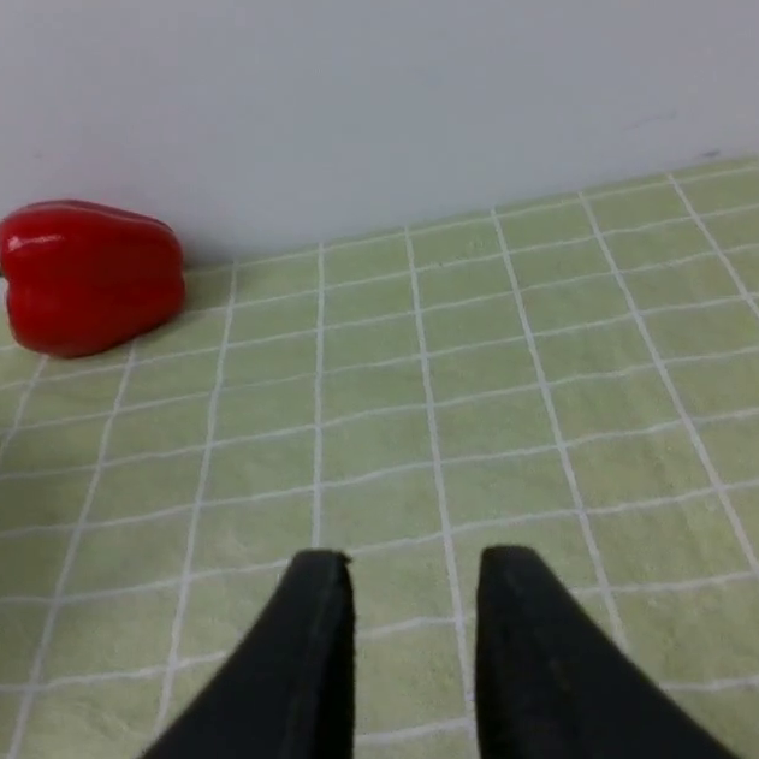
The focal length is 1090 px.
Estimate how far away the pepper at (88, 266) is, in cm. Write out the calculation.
Real span ~ 8.9 cm
Opposite edges: (7, 307), (169, 227)
Span in pixels = sqrt((169 - 7)**2 + (307 - 227)**2) = 181 px
Distance from the camera = focal length * real span / span in pixels = 1090 * 8.9 / 181 = 53.6 cm
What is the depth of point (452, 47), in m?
0.553
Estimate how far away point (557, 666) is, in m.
0.089
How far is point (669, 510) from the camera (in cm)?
37.7
